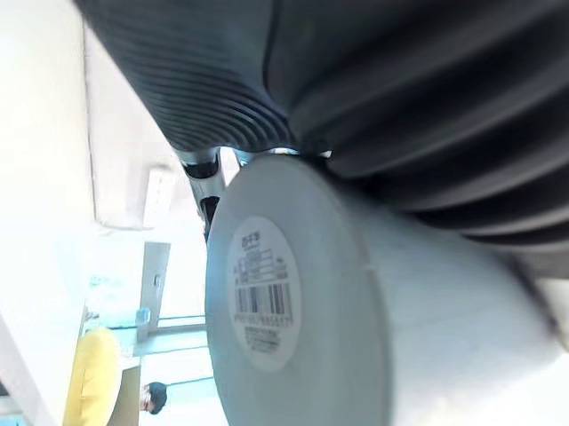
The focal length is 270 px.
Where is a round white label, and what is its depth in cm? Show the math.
Pixel: (263, 280)
Endpoints: (264, 217), (264, 370)
Apparent span = 370 − 217 = 153 px
Physical span ≈ 4.6 cm
Distance = focal length × physical span / apparent span = 270 × 4.6 / 153 = 8.1 cm
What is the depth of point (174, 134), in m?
0.088
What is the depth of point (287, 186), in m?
0.071
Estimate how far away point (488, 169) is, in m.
0.049
